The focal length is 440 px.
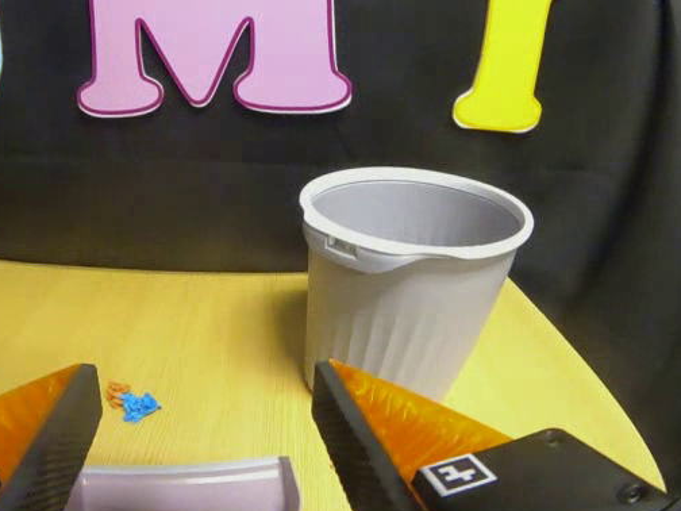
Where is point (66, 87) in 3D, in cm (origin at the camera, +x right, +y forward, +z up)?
(-33.6, 42.3, 23.8)

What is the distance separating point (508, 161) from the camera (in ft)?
2.043

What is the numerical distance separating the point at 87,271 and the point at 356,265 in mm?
522

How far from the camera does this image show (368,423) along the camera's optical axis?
11.6 cm

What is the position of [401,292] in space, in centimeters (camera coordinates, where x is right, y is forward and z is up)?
(5.0, 34.2, -3.4)

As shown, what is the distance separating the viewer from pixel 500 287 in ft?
1.247

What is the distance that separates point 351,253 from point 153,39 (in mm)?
373

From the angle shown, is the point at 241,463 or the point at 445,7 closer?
the point at 241,463

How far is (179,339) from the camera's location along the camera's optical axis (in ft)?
1.718

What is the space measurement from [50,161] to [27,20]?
230mm

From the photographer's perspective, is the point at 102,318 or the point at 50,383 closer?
the point at 50,383

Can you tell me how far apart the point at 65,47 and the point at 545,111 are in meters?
0.691

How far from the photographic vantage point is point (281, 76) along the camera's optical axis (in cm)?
48.3

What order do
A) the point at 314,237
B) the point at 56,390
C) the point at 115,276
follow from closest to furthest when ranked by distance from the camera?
the point at 56,390, the point at 314,237, the point at 115,276

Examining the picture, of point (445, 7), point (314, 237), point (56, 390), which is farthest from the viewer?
point (445, 7)

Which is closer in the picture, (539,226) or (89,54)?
(89,54)

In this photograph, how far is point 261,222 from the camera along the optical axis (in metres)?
0.616

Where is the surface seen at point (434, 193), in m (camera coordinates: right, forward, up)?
(0.111, 0.491, 0.075)

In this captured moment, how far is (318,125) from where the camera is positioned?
0.537 m

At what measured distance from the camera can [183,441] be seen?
1.265ft

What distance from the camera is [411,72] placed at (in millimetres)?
518

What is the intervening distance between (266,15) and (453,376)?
1.655 ft

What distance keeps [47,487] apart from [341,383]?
0.314ft
